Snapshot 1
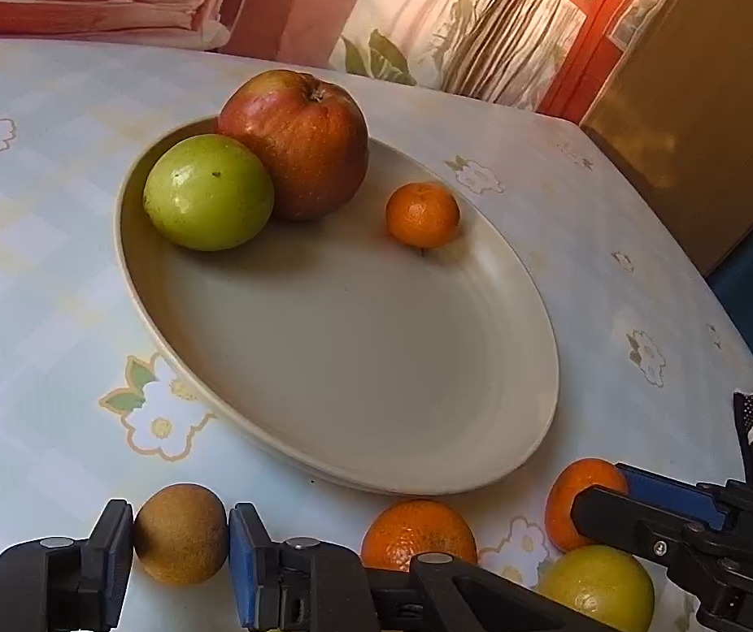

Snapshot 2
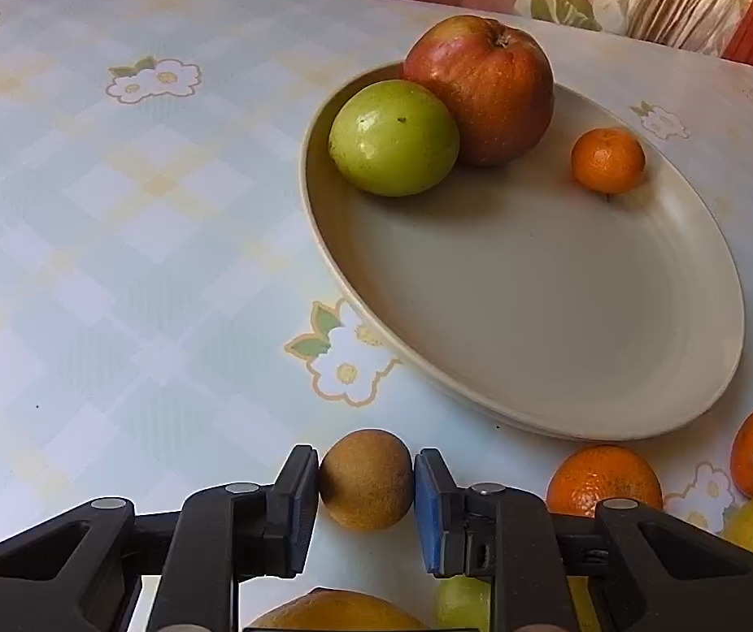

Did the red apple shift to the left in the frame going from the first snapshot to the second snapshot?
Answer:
no
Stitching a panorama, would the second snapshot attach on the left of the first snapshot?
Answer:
yes
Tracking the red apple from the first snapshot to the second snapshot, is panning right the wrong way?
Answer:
no
